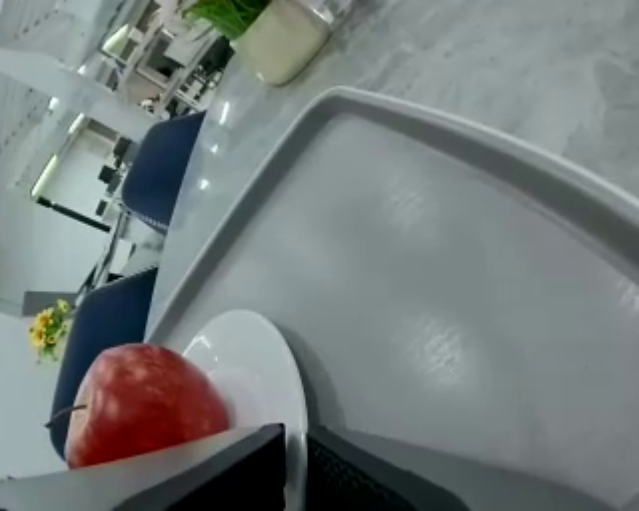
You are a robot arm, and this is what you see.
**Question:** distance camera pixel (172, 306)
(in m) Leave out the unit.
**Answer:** 0.25

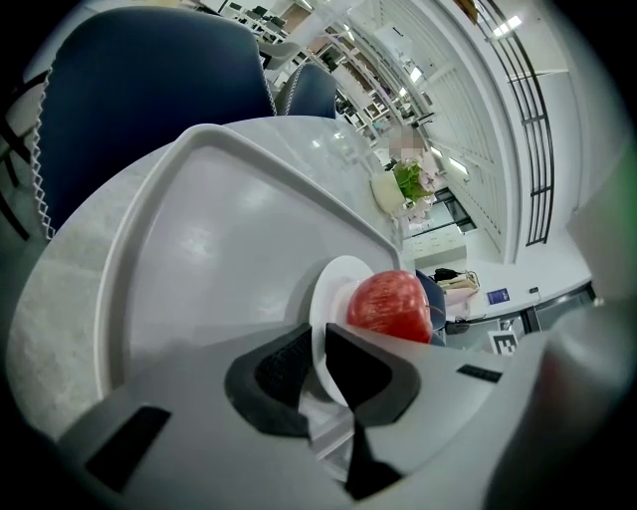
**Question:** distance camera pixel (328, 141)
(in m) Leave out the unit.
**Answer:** 0.32

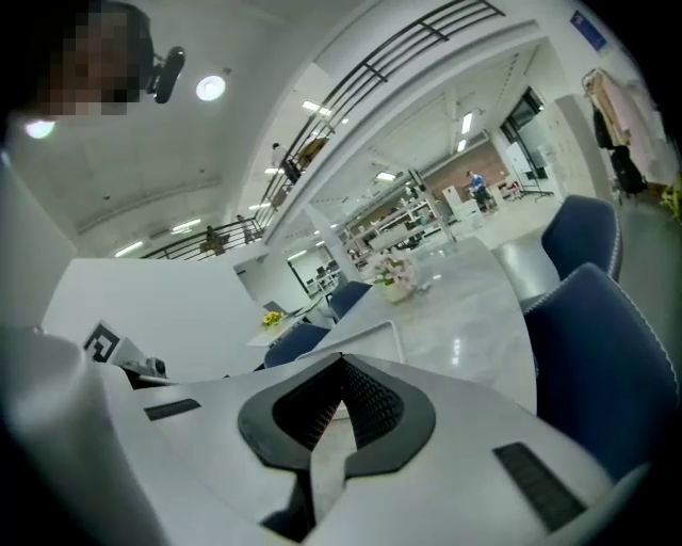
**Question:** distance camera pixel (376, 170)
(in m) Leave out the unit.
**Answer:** 3.86

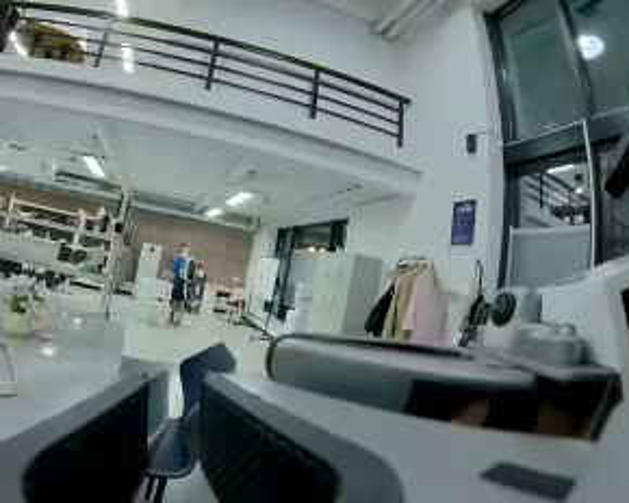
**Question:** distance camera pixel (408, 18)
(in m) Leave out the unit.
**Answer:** 4.13

